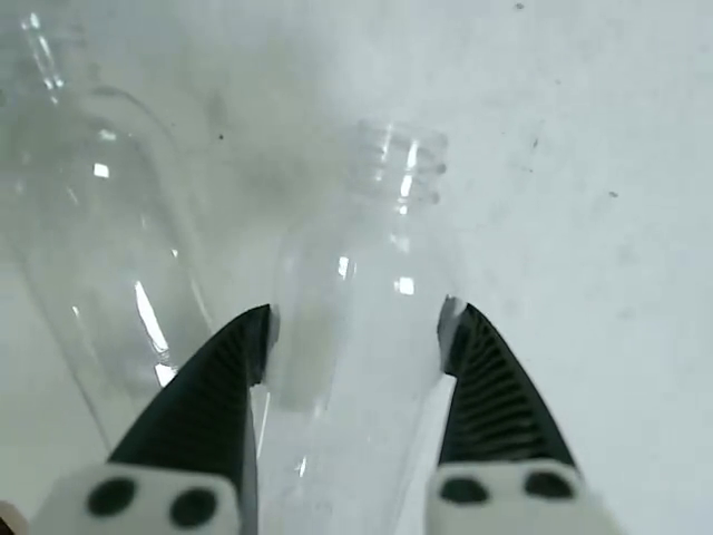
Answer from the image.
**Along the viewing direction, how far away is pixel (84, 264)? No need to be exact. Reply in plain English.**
The camera sees pixel (84, 264) at a depth of 14 cm.

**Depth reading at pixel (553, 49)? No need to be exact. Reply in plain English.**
Pixel (553, 49) sits 15 cm from the camera.

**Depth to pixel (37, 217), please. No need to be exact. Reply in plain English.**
Looking through the camera, pixel (37, 217) is about 14 cm away.

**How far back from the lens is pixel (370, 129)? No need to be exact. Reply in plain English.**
Looking through the camera, pixel (370, 129) is about 14 cm away.

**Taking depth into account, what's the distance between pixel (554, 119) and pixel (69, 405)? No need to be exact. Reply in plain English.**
The estimated distance from pixel (69, 405) to pixel (554, 119) is 17 cm.

